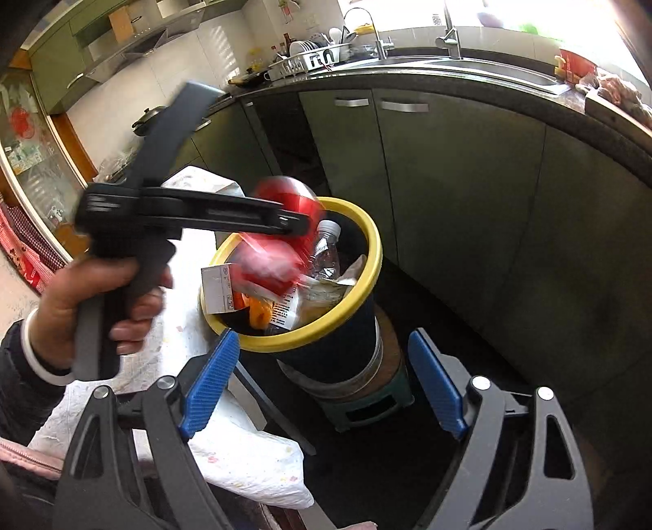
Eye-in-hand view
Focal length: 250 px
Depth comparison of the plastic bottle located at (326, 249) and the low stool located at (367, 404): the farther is the low stool.
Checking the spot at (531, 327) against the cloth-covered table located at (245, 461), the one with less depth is the cloth-covered table located at (245, 461).
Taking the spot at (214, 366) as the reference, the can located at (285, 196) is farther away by 13 cm.
